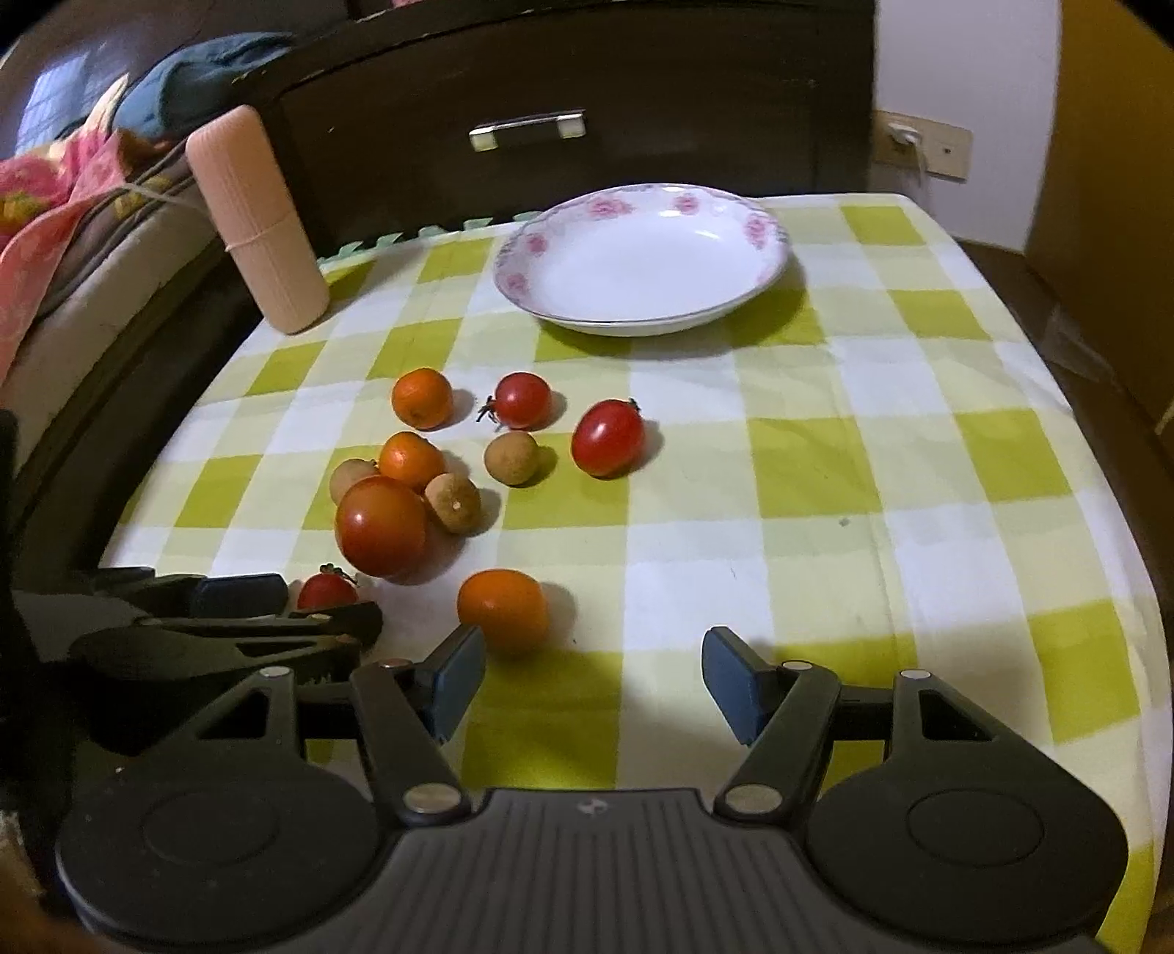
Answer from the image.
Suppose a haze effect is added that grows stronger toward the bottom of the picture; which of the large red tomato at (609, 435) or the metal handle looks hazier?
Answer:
the large red tomato
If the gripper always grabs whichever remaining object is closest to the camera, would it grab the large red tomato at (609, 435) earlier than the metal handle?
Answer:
yes
